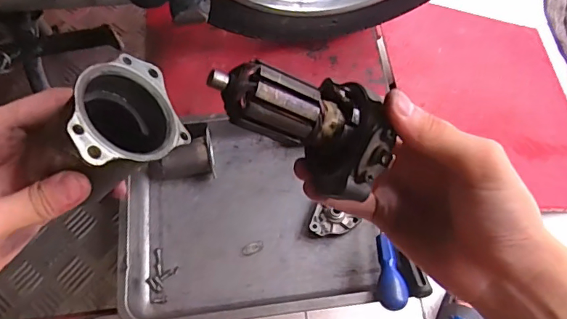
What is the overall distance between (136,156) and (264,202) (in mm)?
438

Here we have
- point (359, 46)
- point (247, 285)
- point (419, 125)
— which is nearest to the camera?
point (419, 125)

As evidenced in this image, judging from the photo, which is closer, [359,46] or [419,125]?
[419,125]

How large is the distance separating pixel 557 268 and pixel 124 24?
0.74m

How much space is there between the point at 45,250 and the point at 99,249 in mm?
73

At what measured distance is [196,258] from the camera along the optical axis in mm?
621

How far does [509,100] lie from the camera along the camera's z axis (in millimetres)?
826

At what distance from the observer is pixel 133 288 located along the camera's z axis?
22.90 inches

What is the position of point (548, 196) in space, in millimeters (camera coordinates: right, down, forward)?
(451, 63, 777)

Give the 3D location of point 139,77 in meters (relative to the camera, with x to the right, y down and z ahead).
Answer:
(-0.078, -0.045, 0.247)

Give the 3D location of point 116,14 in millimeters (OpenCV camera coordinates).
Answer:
(-288, -250, 787)

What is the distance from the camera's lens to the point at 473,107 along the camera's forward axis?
0.78 m

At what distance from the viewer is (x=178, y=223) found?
0.64 metres

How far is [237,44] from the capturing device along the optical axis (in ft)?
2.53

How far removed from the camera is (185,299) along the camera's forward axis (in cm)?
59.5

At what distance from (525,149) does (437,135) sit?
2.170 feet

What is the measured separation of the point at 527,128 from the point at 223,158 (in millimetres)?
549

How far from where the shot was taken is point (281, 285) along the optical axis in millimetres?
610

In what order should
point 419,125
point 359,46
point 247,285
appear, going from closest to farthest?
point 419,125
point 247,285
point 359,46

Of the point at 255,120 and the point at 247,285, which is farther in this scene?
the point at 247,285

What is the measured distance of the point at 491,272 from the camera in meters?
0.23

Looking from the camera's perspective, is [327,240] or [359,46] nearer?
[327,240]

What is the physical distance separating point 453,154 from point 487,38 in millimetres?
783
